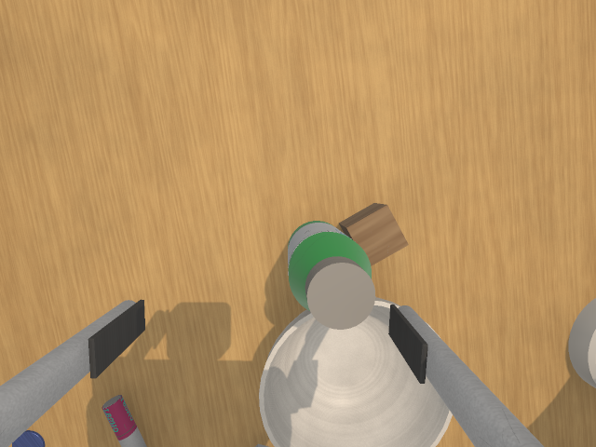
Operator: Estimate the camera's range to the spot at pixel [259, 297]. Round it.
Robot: Around 25 centimetres
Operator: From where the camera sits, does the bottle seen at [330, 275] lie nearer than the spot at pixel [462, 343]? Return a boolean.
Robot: True
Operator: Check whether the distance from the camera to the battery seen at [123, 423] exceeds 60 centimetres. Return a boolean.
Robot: False
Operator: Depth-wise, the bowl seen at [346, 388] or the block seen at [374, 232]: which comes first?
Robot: The block
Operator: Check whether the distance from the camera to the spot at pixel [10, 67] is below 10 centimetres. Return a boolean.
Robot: False
